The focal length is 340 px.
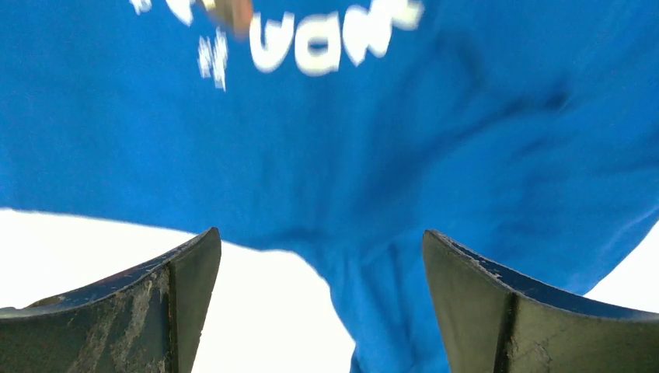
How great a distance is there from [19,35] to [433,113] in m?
0.297

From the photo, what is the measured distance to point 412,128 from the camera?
214 mm

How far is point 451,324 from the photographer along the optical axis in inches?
4.46

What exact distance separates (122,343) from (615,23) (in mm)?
265

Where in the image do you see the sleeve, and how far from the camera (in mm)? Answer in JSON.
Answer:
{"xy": [389, 311], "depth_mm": 246}

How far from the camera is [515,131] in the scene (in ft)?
0.672

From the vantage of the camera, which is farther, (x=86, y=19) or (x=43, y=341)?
(x=86, y=19)

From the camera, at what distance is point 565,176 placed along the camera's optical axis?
0.206m

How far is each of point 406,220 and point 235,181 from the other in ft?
0.405

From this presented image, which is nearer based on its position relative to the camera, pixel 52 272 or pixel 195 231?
pixel 195 231

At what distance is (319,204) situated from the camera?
0.235 meters

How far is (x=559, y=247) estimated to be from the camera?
0.216m

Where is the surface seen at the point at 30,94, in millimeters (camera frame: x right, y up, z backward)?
(-225, 71, -250)

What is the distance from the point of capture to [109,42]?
0.755 ft

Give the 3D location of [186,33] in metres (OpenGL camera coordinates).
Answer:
(-0.095, 0.104, -0.221)

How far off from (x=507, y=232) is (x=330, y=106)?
143 millimetres

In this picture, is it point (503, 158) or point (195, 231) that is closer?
point (503, 158)

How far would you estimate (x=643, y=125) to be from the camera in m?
0.194
